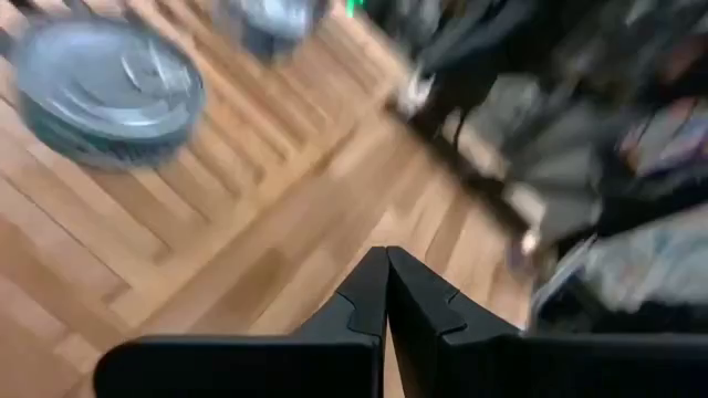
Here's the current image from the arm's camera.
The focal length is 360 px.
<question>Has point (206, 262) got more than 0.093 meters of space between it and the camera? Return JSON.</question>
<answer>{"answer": true}</answer>
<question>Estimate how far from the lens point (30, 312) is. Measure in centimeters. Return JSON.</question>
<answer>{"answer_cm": 14.4}</answer>
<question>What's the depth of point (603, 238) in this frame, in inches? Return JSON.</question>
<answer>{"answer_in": 25.3}</answer>
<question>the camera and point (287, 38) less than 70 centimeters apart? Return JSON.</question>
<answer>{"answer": true}</answer>
